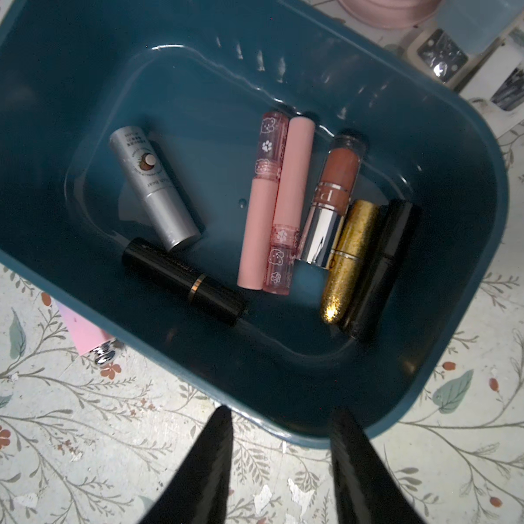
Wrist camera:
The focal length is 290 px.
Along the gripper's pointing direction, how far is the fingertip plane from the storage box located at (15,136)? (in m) approx. 0.105 metres
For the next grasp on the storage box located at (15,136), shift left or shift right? left
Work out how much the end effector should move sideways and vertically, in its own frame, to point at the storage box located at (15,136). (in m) left by 0.148 metres and up by 0.071 metres
